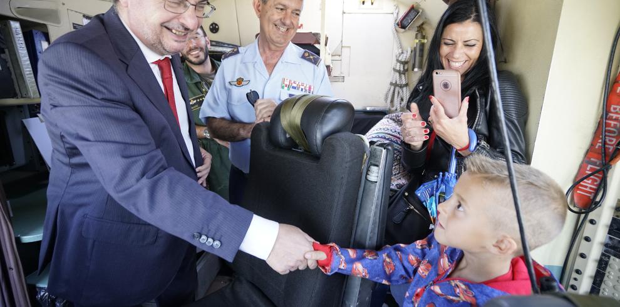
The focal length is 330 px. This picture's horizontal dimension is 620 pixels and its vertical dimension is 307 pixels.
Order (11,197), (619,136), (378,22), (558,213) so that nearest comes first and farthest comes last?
(558,213) < (619,136) < (11,197) < (378,22)

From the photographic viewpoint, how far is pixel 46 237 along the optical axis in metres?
1.06

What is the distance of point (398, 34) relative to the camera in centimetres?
445

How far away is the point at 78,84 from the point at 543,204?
3.56 ft

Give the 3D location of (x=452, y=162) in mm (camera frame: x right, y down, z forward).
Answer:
(516, 32, 1199)

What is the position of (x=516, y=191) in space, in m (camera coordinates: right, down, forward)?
(0.26, 0.05, 0.42)

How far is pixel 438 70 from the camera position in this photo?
1088 millimetres

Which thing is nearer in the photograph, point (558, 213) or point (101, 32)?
point (558, 213)

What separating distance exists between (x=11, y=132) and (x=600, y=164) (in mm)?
2689

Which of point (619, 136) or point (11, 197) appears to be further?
point (11, 197)

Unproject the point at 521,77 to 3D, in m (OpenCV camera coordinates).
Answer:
(0.82, -0.29, 1.29)

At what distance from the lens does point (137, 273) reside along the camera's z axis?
3.38ft

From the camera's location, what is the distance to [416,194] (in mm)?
1289

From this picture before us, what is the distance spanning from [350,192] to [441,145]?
1.99 ft

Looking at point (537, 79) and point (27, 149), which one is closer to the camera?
point (537, 79)

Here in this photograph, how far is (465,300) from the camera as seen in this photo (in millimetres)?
767

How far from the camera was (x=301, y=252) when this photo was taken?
880 mm

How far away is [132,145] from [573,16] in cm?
141

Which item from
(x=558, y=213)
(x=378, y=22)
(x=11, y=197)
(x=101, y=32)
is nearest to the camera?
(x=558, y=213)

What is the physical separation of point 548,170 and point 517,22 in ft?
1.96

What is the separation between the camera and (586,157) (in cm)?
124

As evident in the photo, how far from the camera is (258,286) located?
1.18 metres

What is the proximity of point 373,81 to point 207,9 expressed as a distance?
7.94 ft
